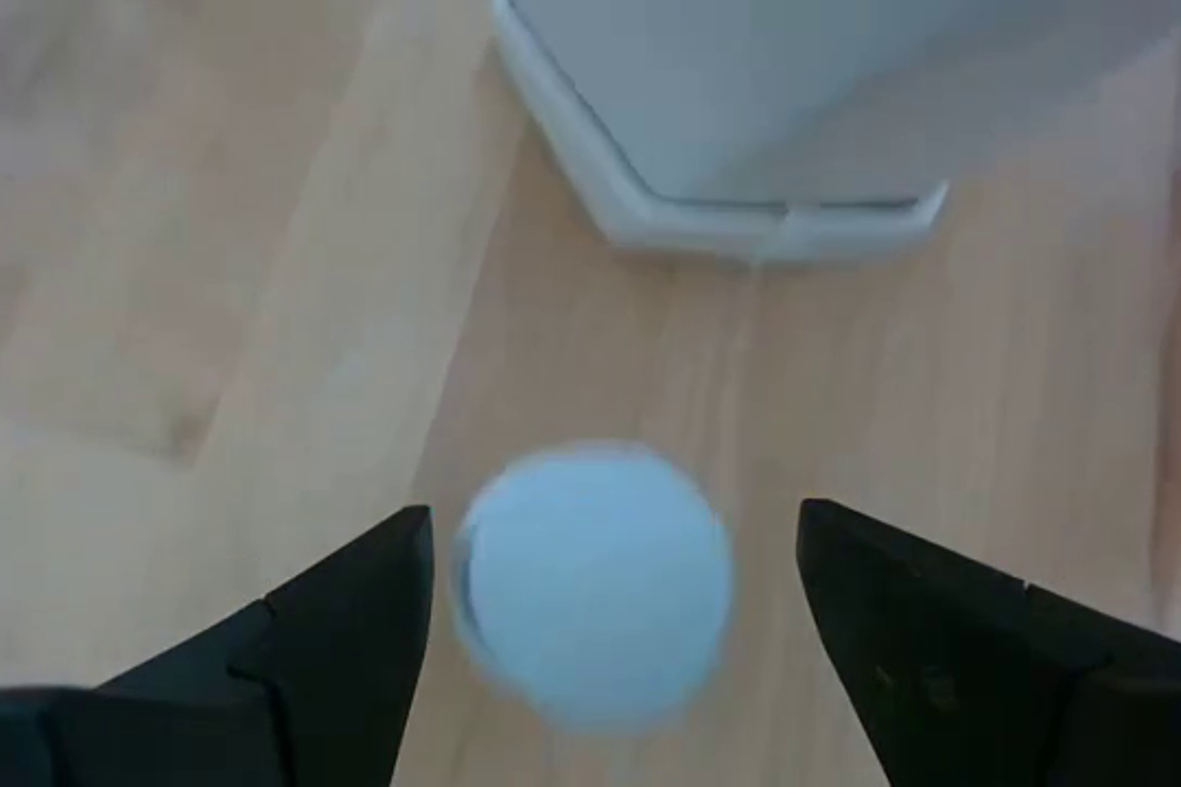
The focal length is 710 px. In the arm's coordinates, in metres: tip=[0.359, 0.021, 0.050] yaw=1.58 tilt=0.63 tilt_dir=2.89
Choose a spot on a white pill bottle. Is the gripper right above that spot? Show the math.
White pill bottle: pixel (593, 589)
Spot straight below the gripper: (611, 524)
Gap right in the picture ≈ -0.007 m
Gap up in the picture ≈ -0.009 m
Picture right, in the arm's axes = (cos(yaw), sin(yaw)) = (cos(1.58), sin(1.58)) = (-0.009, 1.000)
Picture up, in the arm's axes = (-sin(yaw), cos(yaw)) = (-1.000, -0.009)
Move = gap right · picture right + gap up · picture up = -0.007 · (-0.009, 1.000) + (-0.009) · (-1.000, -0.009) = (0.009, -0.007) m
New position = tip + move = (0.359, 0.021) + (0.009, -0.007) = (0.368, 0.014) m
Distance to move = √(0.009² + (-0.007)²) = 0.011 m
Lined up (within 0.02 m)? 0.011 < 0.02, so yes
